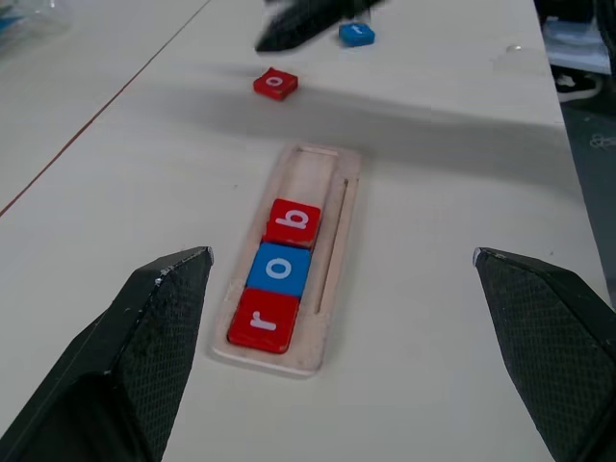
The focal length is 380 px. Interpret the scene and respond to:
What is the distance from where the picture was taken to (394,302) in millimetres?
207

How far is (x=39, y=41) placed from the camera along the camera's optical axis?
0.353 m

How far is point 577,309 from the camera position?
0.215ft

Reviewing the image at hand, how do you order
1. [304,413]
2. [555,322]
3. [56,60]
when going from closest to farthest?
[555,322] < [304,413] < [56,60]

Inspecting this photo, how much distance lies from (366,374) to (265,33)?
0.229 meters

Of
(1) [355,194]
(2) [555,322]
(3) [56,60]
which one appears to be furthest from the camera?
(3) [56,60]

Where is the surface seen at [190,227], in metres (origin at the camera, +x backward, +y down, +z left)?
(-0.228, -0.003, 0.070)

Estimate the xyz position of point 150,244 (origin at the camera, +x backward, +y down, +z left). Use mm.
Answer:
(-219, 7, 91)

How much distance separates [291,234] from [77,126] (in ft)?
0.627

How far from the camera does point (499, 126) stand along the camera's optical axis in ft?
1.010

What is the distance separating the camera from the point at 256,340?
0.187m

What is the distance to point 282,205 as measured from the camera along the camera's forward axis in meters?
0.239

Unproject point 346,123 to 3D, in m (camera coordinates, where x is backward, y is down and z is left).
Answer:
(-0.301, -0.087, -0.031)

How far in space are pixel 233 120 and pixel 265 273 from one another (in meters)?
0.142

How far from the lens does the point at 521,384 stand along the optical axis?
0.264 ft

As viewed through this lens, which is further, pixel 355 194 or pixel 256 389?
pixel 355 194

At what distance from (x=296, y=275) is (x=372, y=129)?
0.488ft

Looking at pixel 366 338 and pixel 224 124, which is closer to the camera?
pixel 366 338

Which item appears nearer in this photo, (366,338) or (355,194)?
(366,338)

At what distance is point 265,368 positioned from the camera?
0.597ft

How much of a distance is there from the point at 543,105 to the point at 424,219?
18.9cm

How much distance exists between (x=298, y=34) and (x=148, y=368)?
239 millimetres

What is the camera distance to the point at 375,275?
0.217m
